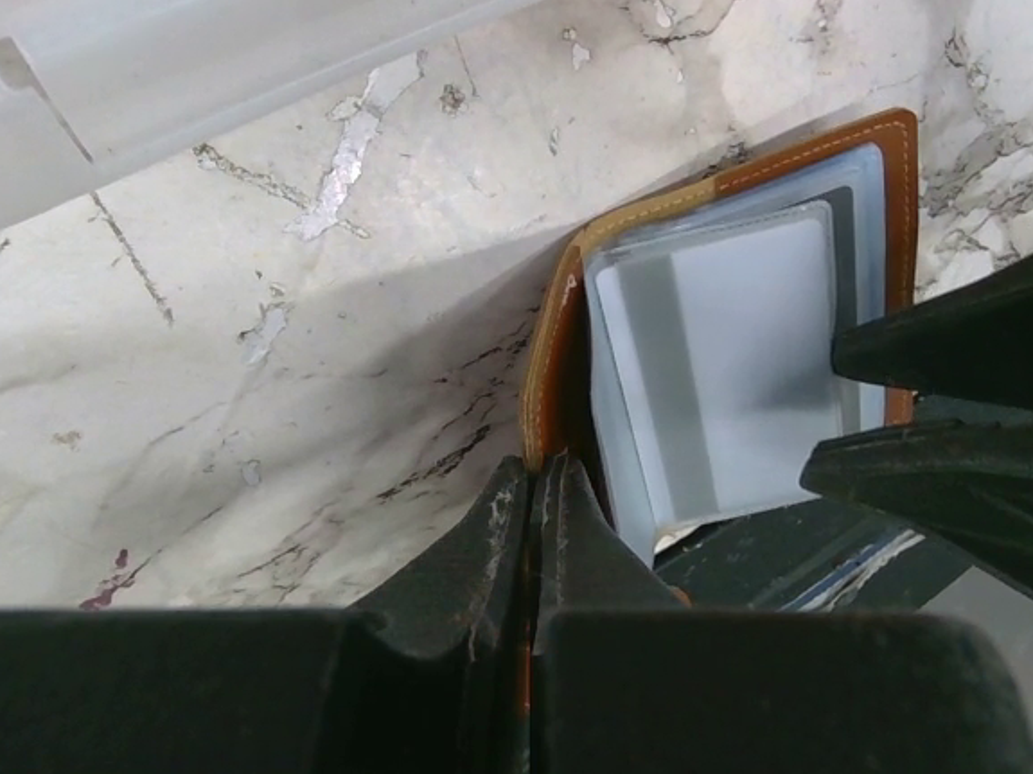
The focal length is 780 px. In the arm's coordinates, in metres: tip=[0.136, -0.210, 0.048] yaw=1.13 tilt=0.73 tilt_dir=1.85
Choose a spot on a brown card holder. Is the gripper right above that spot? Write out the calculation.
Brown card holder: at (554, 397)
Spot straight below the gripper: (452, 399)
Error right in the image ≈ 0.016 m
Error up in the image ≈ 0.004 m
Image right, in the arm's axes = (cos(yaw), sin(yaw)) = (cos(1.13), sin(1.13)) = (0.427, 0.904)
Image up, in the arm's axes = (-sin(yaw), cos(yaw)) = (-0.904, 0.427)
Move = error right × image right + error up × image up = 0.016 × (0.427, 0.904) + 0.004 × (-0.904, 0.427) = (0.003, 0.016) m
New position = tip + move = (0.136, -0.210) + (0.003, 0.016) = (0.139, -0.194) m
Distance to move = √(0.003² + 0.016²) = 0.016 m
Lined up (within 0.02 m)? 0.016 < 0.02, so yes
